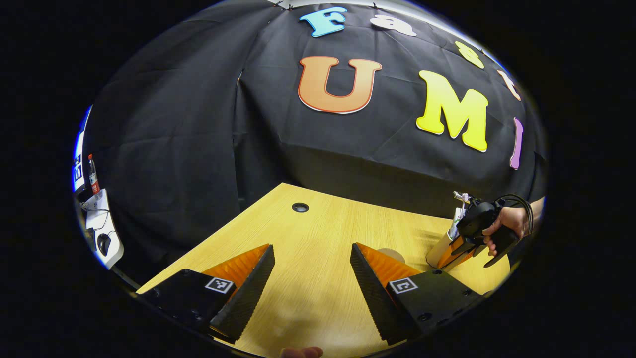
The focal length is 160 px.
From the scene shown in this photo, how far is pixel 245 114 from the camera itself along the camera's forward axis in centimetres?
55.8

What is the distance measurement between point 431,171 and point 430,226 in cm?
22.7

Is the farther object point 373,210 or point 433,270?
point 373,210

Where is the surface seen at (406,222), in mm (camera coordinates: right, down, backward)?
(294, 152, -445)

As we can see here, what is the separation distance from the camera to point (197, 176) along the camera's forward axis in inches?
19.18

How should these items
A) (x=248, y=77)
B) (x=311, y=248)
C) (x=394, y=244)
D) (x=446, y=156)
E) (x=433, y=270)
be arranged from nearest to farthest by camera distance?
(x=433, y=270) < (x=311, y=248) < (x=394, y=244) < (x=446, y=156) < (x=248, y=77)

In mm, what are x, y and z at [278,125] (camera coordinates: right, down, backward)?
(-150, -247, -560)

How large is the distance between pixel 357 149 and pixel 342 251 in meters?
0.383

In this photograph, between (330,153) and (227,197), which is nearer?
(330,153)

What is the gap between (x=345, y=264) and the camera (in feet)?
0.861

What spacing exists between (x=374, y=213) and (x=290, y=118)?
48.9cm

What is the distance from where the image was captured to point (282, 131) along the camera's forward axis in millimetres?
570

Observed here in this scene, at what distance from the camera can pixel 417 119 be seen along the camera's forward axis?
1.492 ft

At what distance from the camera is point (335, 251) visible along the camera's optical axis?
0.972ft

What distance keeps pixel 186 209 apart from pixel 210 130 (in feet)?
1.226

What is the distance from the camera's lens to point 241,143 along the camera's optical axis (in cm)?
60.2

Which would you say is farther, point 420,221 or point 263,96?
point 263,96

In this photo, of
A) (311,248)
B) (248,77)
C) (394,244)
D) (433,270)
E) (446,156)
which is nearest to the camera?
(433,270)

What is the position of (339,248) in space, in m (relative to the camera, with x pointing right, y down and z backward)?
(0.047, 0.163, -0.306)

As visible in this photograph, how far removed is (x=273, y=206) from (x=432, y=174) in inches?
22.07

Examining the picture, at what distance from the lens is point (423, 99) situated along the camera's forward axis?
41.9 centimetres

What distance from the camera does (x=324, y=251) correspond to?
0.294 meters

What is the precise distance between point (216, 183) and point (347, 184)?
53.3 centimetres
